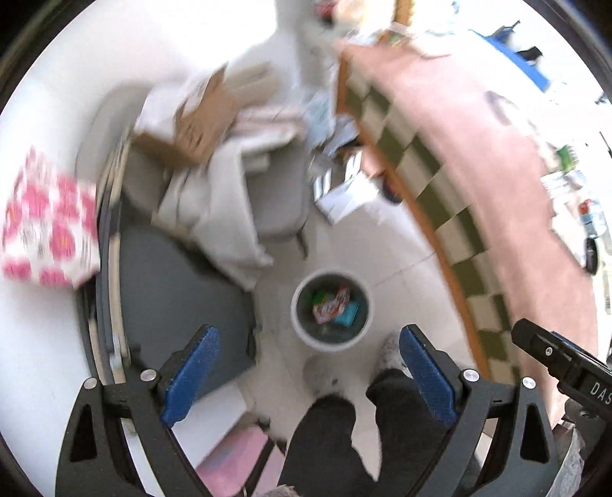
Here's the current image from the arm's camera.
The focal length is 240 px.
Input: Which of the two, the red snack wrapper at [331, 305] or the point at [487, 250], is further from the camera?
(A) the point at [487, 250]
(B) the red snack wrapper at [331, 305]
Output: (B)
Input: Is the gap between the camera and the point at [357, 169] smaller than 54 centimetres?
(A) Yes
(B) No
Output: (B)
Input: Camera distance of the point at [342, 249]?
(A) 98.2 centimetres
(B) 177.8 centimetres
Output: (A)
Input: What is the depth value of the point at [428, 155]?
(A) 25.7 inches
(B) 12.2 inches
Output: (B)
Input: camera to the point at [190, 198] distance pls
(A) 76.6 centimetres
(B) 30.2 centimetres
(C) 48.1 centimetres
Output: (C)
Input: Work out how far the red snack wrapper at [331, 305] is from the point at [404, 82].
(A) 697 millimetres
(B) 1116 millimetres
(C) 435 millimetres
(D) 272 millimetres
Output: (A)
